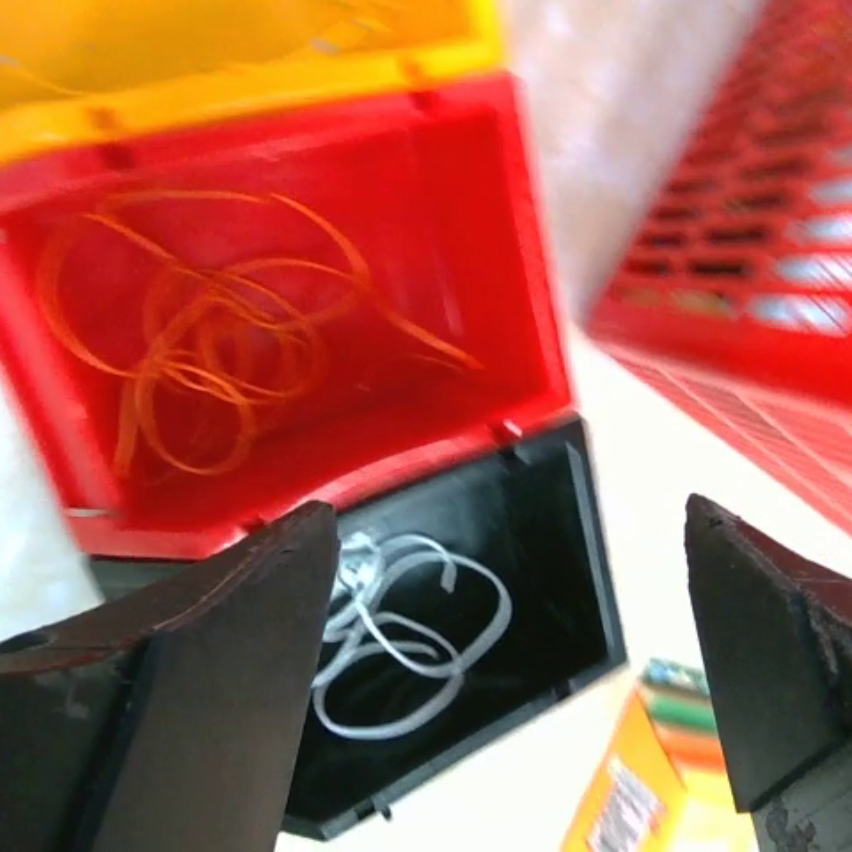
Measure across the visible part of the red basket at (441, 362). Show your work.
Real size ≈ 17.8 cm
Edges: (7, 377), (546, 277)
Size in pixels = sqrt((546 - 7)^2 + (377 - 277)^2) = 548 px
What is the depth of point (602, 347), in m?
0.336
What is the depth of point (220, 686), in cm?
9.0
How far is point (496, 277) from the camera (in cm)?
26.2
